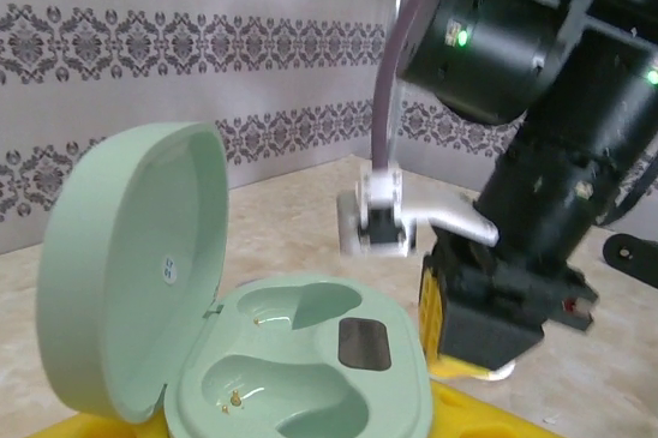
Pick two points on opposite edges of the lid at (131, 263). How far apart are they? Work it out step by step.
Real size ≈ 4.2 cm
Edges: (104, 415), (157, 123)
Apparent size = √((157 − 104)² + (415 − 123)²) = 297 px
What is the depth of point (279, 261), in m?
0.515
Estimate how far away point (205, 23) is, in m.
0.583
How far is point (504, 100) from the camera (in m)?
0.209
